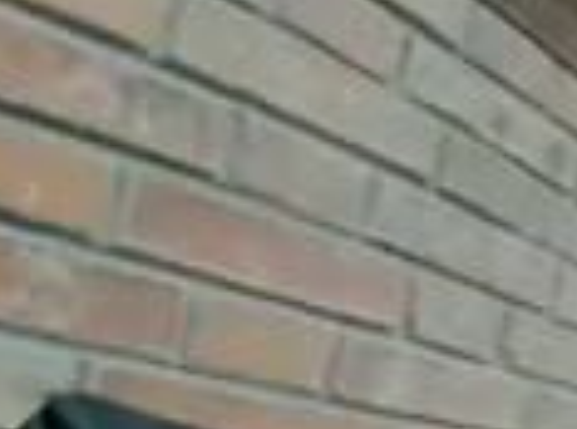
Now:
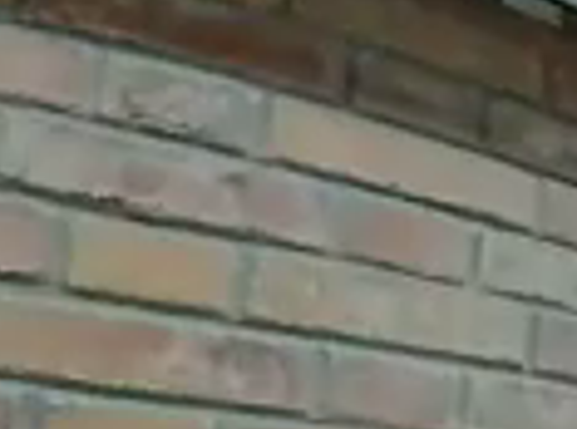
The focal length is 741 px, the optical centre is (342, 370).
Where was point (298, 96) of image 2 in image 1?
out of view
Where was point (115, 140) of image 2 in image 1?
out of view
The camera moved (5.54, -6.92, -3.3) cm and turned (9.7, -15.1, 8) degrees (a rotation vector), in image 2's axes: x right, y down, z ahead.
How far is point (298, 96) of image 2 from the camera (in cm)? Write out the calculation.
In image 1: out of view, so can't triangulate
Depth by eye: about 51.9 cm
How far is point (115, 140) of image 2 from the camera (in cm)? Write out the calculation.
In image 1: out of view, so can't triangulate
Depth by eye: about 46.5 cm
